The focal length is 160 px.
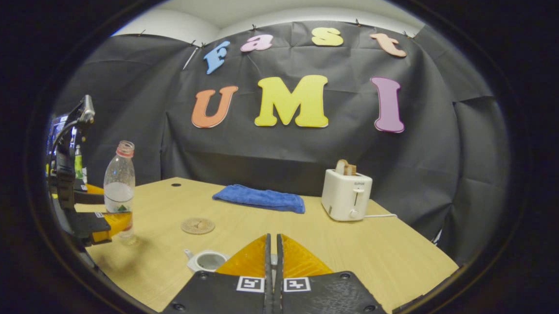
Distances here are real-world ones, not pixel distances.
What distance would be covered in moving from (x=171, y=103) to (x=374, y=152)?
4.256 feet

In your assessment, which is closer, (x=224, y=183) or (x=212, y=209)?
(x=212, y=209)

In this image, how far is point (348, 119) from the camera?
2.022 ft

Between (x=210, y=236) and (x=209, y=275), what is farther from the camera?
(x=210, y=236)

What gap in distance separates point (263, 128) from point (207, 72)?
2.343ft

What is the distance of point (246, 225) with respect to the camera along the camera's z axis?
38.7 centimetres

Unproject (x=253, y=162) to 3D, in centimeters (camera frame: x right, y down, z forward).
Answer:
(-12.7, 3.0, 74.4)

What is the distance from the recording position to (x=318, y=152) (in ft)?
2.190

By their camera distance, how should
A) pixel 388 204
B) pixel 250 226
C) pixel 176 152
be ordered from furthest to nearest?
pixel 176 152, pixel 388 204, pixel 250 226

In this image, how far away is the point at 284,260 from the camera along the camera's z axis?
0.087 meters

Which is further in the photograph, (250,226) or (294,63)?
(294,63)

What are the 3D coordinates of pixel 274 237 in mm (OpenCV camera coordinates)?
(-13, 226, 337)

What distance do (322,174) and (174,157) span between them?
36.27 inches

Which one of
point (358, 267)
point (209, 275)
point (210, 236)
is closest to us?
point (209, 275)

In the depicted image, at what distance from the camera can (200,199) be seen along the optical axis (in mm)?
530

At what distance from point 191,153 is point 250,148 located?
0.399 m

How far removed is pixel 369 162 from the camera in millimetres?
605

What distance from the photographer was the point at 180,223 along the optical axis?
320mm

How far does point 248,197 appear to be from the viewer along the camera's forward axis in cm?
57.8

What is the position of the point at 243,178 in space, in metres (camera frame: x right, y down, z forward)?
(-0.179, 0.122, 0.758)

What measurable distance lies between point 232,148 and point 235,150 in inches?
0.92

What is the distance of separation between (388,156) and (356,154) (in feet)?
0.518

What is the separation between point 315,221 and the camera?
1.460 feet
